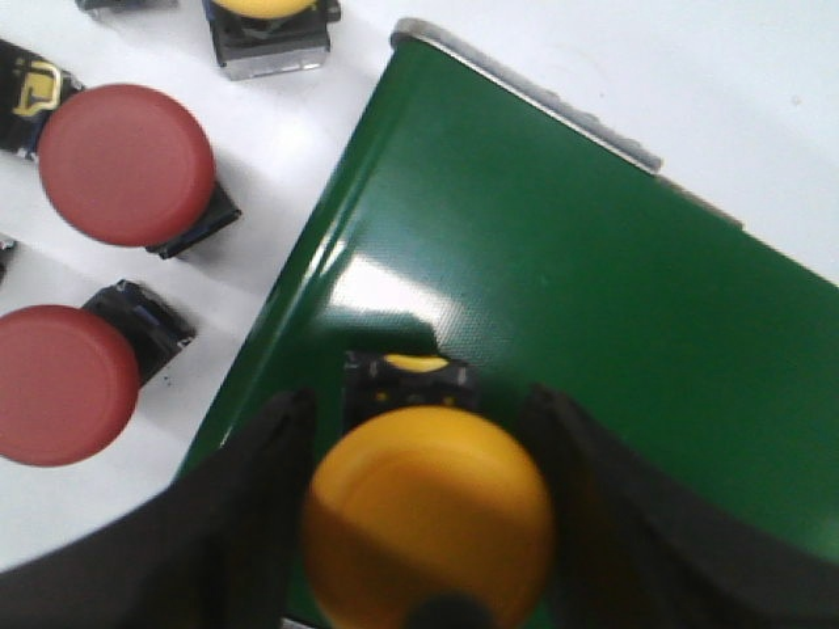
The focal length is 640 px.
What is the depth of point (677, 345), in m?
0.19
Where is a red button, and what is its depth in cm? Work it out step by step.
Position in the image: (68, 367)
Opposite edges: (69, 308), (69, 463)
Apparent size = 463 − 308 = 155 px
True size ≈ 3.6 cm
Distance from the camera = focal length × true size / apparent size = 640 × 3.6 / 155 = 14.9 cm
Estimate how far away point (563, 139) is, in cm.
17.6
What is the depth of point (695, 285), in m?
0.19
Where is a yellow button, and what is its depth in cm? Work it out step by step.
Position in the image: (426, 505)
Opposite edges: (303, 517), (552, 517)
Apparent size = 552 − 303 = 249 px
True size ≈ 4.0 cm
Distance from the camera = focal length × true size / apparent size = 640 × 4.0 / 249 = 10.3 cm
